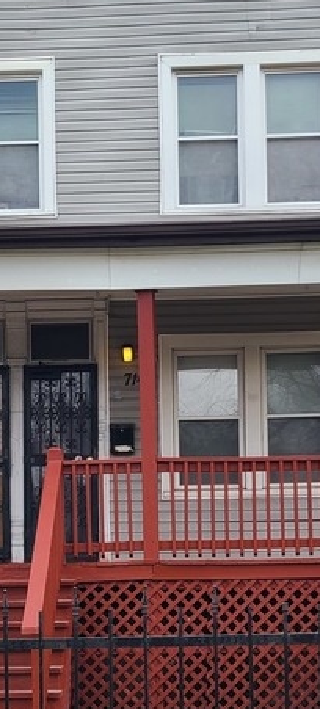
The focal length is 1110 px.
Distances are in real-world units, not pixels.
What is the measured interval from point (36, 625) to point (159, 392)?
5063 millimetres

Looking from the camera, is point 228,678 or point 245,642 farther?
point 228,678

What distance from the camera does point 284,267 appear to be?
36.9 feet

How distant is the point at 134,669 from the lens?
33.4ft

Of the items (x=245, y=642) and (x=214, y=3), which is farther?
(x=214, y=3)

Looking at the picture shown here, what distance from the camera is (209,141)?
13.8 meters

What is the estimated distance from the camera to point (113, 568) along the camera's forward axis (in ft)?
34.4

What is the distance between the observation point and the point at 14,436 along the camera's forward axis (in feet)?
42.2

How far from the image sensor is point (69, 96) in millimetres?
13906

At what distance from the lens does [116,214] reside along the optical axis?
1352 centimetres

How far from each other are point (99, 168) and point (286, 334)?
2955 mm

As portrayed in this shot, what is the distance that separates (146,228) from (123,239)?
249mm

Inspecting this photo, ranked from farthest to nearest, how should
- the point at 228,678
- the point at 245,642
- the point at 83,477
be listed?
the point at 83,477, the point at 228,678, the point at 245,642

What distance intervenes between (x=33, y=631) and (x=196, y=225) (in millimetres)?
4565

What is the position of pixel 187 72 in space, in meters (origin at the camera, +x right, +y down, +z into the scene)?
(0.32, -3.29, 14.02)

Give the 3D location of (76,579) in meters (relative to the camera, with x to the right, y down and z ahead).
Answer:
(-0.79, 2.11, 10.30)

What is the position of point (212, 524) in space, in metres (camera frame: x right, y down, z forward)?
(0.49, 1.57, 10.22)

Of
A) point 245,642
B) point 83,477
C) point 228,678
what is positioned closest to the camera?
point 245,642

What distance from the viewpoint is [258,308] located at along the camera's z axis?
1325 cm

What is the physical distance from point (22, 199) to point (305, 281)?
404 centimetres

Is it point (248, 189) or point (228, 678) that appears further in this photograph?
point (248, 189)

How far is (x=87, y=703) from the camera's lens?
1015 centimetres

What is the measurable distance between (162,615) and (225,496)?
130 cm
